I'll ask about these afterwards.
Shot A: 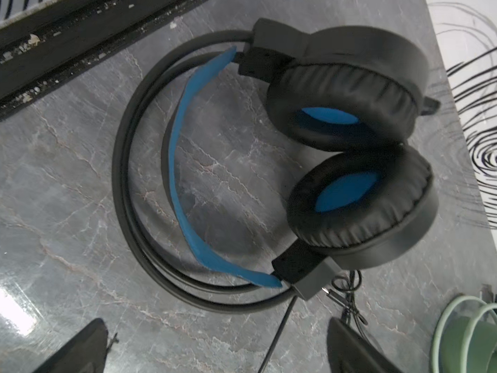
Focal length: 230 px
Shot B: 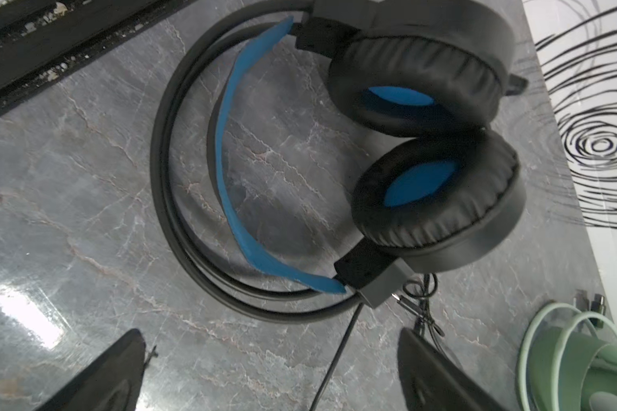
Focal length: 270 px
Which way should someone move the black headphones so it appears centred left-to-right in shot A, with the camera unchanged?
left

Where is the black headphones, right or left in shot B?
right

